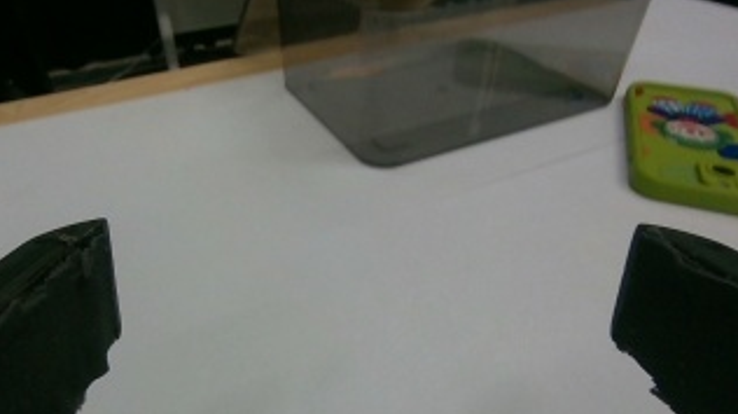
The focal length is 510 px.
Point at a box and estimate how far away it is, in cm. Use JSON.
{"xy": [456, 40], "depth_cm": 29.6}
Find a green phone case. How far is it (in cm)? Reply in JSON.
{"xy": [697, 157], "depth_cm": 31.5}
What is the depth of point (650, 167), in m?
0.307
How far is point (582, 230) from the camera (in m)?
0.281
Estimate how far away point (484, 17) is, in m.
0.295
